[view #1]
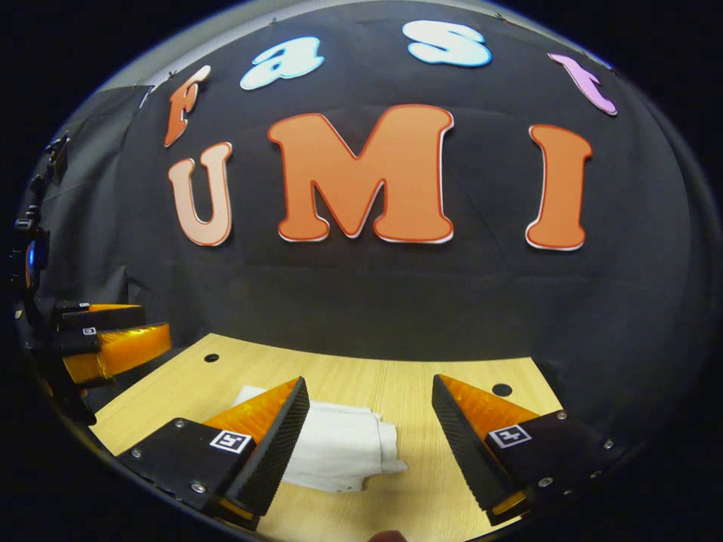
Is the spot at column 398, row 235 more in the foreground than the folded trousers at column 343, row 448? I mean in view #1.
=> No
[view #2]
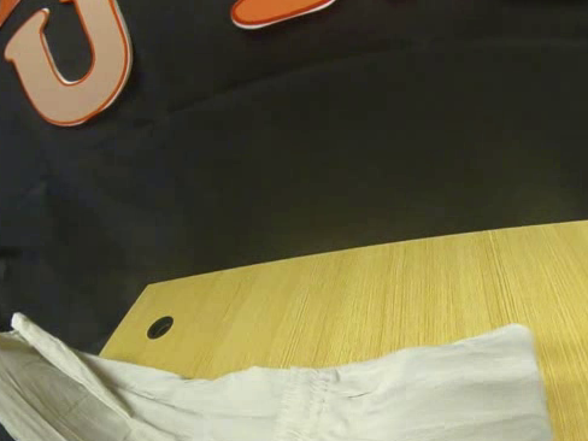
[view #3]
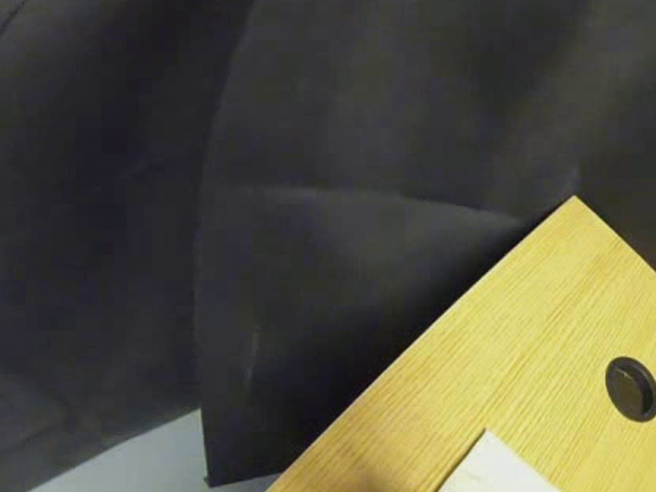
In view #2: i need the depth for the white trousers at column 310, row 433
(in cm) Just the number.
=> 29.3
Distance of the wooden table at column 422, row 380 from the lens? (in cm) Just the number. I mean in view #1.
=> 53.6
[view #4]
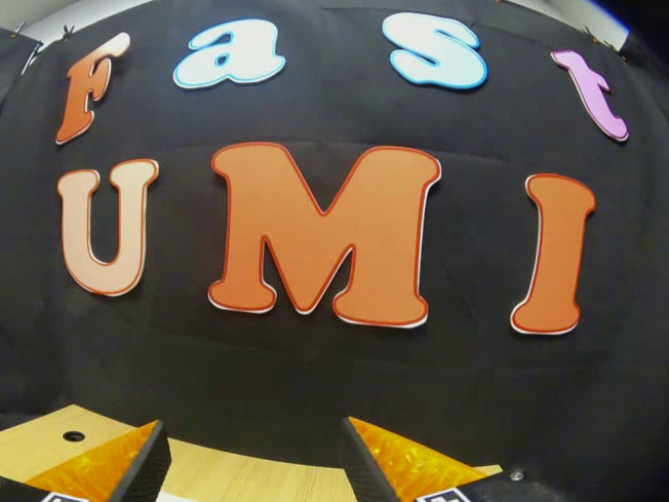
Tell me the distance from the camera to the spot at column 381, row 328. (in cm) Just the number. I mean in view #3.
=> 57.6
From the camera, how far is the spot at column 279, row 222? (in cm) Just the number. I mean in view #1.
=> 51.5
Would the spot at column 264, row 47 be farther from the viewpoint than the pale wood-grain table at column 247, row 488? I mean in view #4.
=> Yes
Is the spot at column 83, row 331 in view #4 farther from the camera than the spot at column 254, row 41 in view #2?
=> Yes
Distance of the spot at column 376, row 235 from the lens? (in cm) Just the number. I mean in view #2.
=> 57.1
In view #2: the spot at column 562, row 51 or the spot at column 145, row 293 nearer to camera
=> spot at column 562, row 51
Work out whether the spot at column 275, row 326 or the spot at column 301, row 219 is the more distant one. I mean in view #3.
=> spot at column 275, row 326
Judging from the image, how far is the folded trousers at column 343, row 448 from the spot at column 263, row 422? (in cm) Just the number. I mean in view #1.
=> 34.0
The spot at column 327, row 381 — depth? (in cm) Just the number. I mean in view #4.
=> 53.4
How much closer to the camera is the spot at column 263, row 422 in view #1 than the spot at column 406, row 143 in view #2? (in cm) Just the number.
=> 35.9
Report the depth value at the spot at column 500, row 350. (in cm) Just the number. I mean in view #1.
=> 54.3
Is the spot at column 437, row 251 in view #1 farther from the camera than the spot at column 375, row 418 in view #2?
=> Yes
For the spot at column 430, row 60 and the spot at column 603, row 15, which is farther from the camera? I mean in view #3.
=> spot at column 430, row 60
